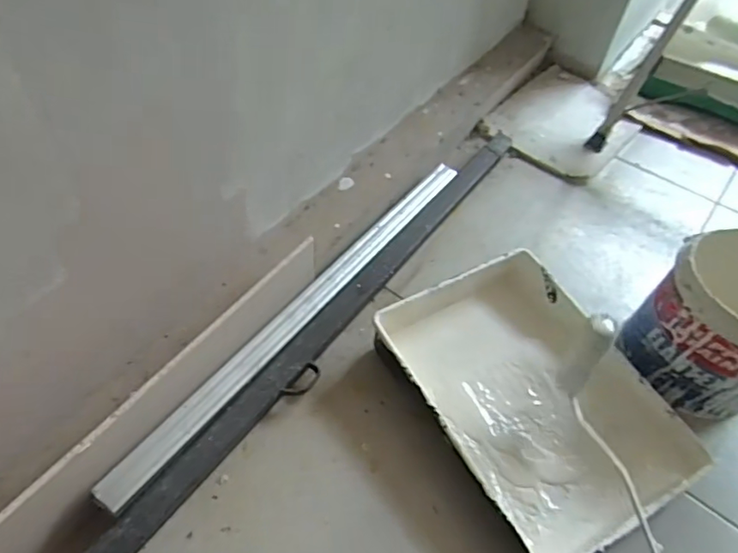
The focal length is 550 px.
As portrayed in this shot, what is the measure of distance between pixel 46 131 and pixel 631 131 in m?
1.171

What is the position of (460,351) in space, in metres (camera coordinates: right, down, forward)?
(0.123, 0.104, 0.801)

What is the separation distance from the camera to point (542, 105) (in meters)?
1.234

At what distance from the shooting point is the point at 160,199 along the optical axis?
0.553m

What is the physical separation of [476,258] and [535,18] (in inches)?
27.96

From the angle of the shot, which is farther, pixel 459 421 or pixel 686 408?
pixel 686 408

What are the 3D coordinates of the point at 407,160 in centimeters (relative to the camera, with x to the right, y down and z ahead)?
(6.3, -21.0, 98.7)

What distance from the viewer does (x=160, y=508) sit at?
604mm

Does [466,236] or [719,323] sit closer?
[719,323]

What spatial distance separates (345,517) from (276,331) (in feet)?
0.789

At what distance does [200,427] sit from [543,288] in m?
0.528

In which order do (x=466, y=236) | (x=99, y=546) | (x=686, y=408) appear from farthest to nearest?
(x=466, y=236), (x=686, y=408), (x=99, y=546)

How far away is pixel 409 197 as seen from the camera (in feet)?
3.171

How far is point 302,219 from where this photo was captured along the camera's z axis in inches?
34.18

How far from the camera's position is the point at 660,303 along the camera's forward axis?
0.785 m

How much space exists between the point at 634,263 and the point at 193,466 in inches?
30.84

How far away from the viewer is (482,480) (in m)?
0.665

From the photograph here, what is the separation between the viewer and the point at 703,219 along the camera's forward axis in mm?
1080

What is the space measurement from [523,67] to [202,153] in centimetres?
89.5

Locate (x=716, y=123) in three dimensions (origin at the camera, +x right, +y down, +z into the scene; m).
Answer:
(0.746, -0.340, 1.277)

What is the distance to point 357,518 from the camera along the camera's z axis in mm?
663

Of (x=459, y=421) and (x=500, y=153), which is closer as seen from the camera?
(x=459, y=421)

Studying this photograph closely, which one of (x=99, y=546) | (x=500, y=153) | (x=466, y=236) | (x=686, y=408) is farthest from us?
(x=500, y=153)
